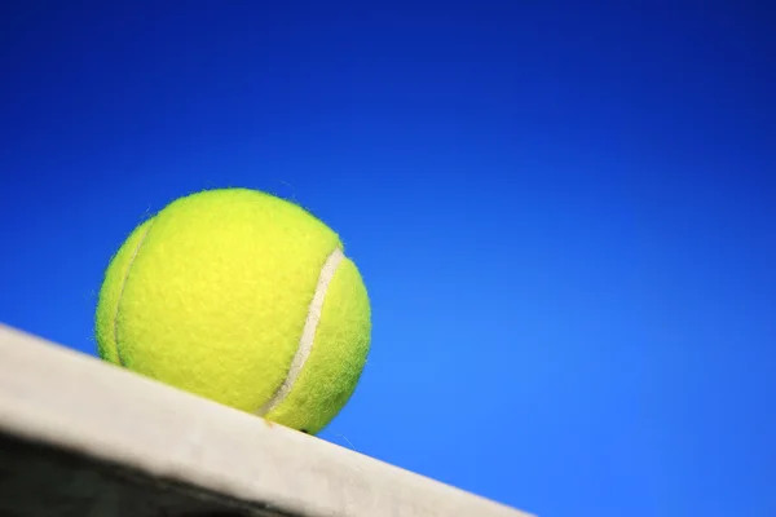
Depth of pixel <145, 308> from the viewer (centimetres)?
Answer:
28.8 cm
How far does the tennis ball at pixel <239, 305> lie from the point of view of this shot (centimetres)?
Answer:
28.4 cm
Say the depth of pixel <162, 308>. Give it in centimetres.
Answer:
28.5 cm
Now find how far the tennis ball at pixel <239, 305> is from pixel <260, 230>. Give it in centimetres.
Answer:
2.1 cm
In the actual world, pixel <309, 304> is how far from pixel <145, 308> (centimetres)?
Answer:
4.0 cm
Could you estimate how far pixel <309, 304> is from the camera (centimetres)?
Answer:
29.7 cm
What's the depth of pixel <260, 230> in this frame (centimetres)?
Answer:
29.5 cm
